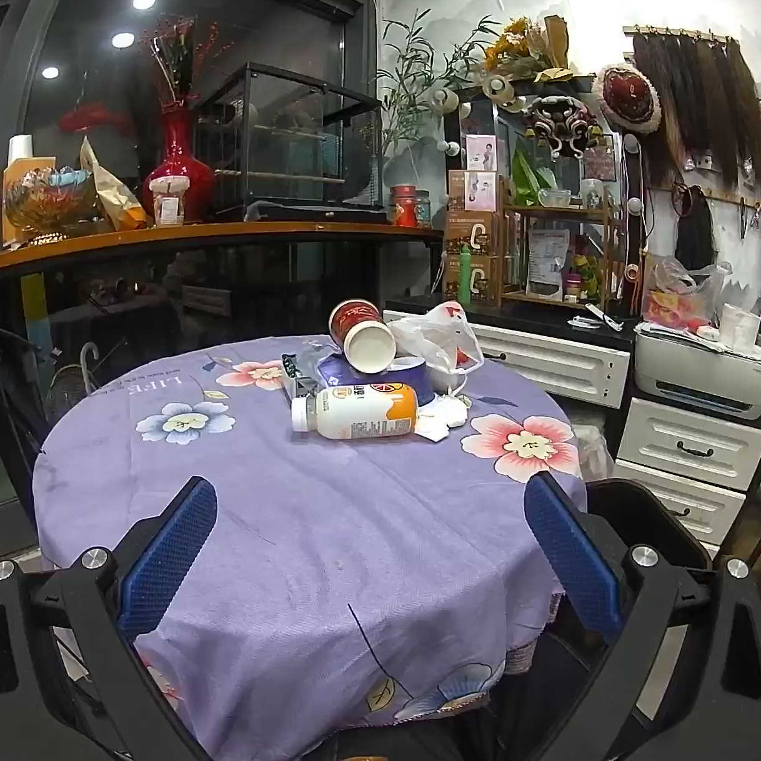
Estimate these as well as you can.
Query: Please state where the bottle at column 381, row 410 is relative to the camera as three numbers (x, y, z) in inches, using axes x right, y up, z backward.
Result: (0.5, -1.8, -16.5)
